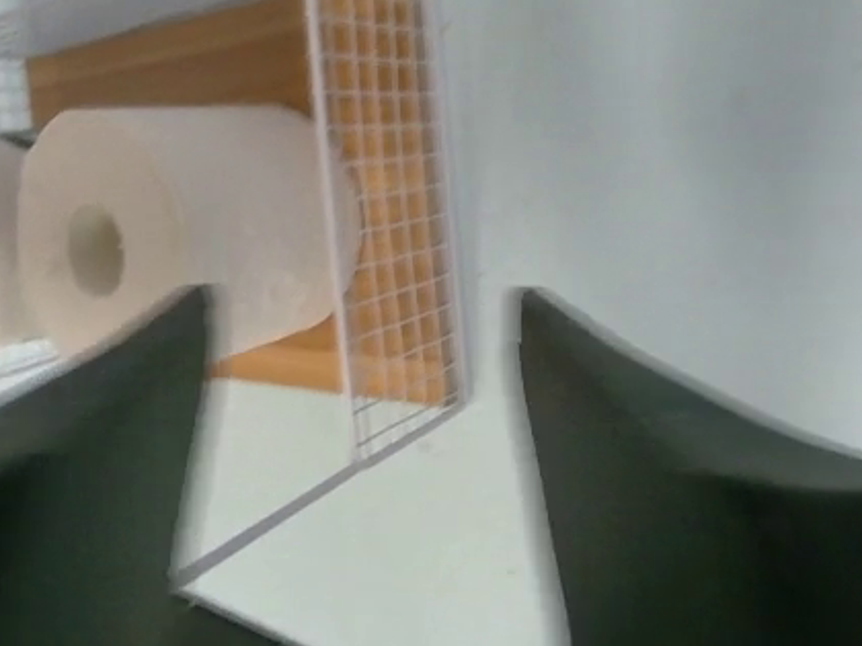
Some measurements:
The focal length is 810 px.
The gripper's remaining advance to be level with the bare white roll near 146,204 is 11 cm.
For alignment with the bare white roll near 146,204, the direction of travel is left.
